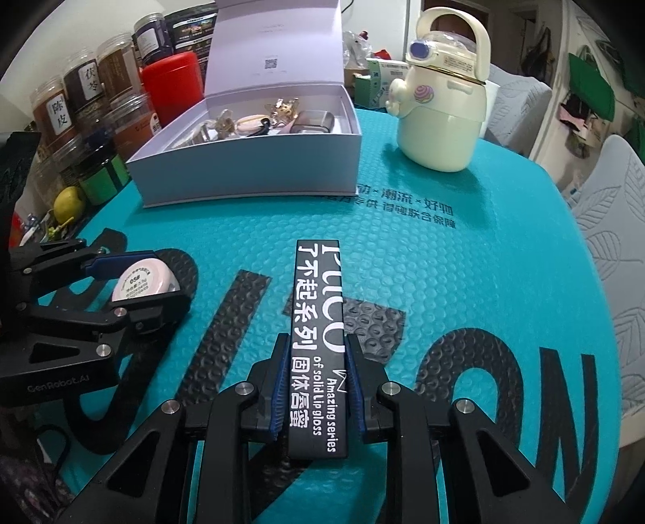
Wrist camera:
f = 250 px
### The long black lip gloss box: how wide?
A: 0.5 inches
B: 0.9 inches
B: 0.9 inches

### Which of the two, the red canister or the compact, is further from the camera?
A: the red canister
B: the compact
A: the red canister

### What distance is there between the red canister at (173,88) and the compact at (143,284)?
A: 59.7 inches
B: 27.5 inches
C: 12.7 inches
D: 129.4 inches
C: 12.7 inches

